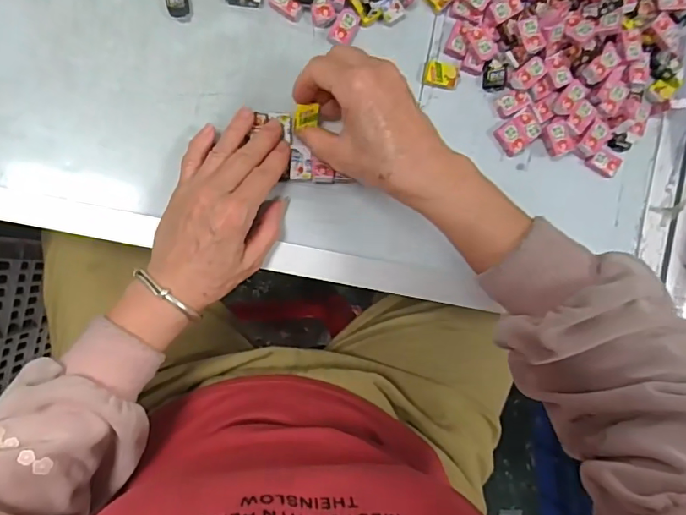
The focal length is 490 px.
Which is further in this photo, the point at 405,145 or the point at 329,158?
the point at 329,158

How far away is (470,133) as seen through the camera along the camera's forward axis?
0.430 m

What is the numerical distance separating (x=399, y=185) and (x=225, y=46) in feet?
0.618

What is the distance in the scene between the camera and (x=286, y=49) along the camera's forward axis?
399 millimetres

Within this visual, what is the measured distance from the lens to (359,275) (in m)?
0.405

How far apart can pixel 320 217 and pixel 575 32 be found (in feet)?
0.807

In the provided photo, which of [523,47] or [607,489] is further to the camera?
[523,47]

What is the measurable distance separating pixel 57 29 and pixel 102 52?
38 millimetres

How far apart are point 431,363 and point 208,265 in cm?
29.8

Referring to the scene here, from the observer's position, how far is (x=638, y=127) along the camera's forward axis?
1.437 feet

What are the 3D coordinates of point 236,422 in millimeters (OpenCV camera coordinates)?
(-81, 126, 365)

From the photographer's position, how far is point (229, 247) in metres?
0.343

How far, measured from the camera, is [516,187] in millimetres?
436

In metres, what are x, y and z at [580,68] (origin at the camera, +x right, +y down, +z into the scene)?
(0.189, -0.151, 0.430)

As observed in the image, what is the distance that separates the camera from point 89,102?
1.197ft

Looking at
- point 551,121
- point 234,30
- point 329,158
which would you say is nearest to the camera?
point 329,158

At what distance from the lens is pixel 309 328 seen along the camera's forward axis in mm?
1039

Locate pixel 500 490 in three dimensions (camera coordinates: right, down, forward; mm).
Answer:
(343, 516, 1111)

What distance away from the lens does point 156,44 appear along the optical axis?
374 millimetres

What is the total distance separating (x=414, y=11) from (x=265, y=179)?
194 millimetres

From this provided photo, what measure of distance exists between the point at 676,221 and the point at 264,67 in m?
0.374

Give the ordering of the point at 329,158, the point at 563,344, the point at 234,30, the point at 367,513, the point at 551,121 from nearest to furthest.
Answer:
the point at 367,513
the point at 563,344
the point at 329,158
the point at 234,30
the point at 551,121
